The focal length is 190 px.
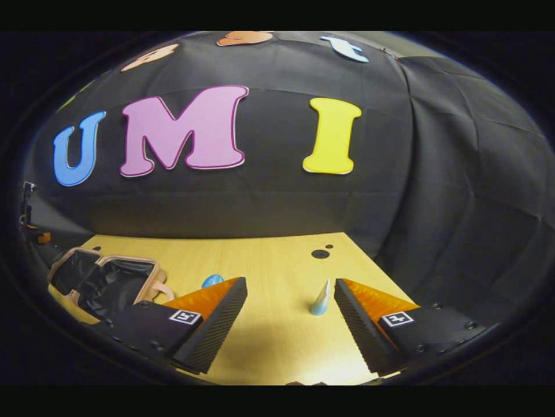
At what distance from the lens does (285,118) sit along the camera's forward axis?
44.0cm

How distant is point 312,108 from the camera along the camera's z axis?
437 mm

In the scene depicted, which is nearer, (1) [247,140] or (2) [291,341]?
(2) [291,341]

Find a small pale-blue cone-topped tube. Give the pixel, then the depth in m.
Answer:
(321,298), 0.294 m

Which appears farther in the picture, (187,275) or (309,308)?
(187,275)

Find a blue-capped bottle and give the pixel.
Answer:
(211, 282)

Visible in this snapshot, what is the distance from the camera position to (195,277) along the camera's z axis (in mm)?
422

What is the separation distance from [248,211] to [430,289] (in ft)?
2.622

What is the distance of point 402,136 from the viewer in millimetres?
521

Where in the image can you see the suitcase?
(112,278)

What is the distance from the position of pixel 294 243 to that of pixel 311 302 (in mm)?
273

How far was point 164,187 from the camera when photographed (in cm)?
46.1

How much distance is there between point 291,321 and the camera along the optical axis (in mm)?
294

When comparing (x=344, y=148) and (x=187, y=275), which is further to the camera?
(x=344, y=148)

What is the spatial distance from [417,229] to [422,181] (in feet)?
0.714

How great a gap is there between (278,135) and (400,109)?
492 millimetres

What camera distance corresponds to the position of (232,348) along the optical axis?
0.730 feet

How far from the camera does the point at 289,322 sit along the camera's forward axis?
0.289 m

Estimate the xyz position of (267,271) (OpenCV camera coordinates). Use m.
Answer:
(-0.028, 0.187, 0.458)

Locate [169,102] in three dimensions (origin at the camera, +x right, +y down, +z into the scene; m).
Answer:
(-0.303, -0.333, 0.361)
